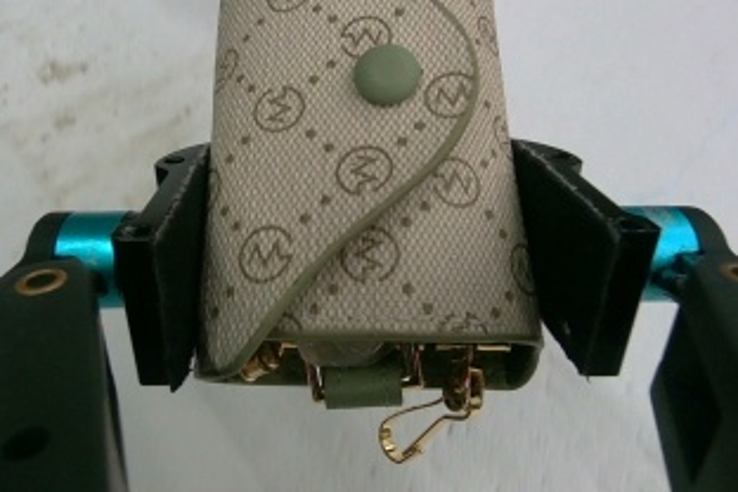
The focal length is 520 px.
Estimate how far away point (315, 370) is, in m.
0.091
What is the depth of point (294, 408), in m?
0.159
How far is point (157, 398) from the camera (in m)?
0.159
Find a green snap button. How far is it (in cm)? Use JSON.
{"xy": [386, 72], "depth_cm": 9.3}
